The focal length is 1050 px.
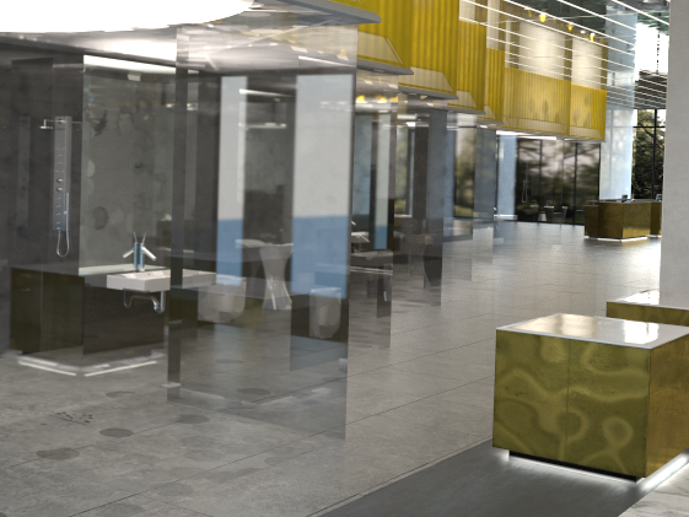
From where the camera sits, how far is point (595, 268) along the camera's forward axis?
30.2 metres

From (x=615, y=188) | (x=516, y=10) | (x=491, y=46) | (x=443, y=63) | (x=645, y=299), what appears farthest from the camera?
(x=615, y=188)

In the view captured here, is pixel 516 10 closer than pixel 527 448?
No

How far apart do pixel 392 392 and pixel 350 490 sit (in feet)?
12.5

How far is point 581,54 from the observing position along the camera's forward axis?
30394 mm

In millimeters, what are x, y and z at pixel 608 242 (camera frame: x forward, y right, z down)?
(42262, 9877, -689)

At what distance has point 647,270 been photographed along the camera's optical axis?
3007 centimetres

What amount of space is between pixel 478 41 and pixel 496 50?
5.03 metres

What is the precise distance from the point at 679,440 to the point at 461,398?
276 cm

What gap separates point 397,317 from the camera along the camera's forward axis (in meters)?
18.3

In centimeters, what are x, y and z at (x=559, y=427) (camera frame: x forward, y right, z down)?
(935, 175, 141)

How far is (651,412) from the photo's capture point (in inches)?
356

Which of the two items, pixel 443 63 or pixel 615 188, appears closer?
pixel 443 63

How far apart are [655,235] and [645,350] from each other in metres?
41.0

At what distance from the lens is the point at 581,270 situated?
2916cm

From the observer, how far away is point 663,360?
366 inches

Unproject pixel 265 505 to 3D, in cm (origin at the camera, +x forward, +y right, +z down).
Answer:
(788, -61, 182)

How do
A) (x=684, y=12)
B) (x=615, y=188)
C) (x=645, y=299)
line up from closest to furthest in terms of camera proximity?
(x=645, y=299) < (x=684, y=12) < (x=615, y=188)

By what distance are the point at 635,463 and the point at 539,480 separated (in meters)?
0.76

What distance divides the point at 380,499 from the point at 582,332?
2.52m

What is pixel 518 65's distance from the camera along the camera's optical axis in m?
33.7

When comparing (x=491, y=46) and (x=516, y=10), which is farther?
(x=491, y=46)

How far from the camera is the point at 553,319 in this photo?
10281 millimetres
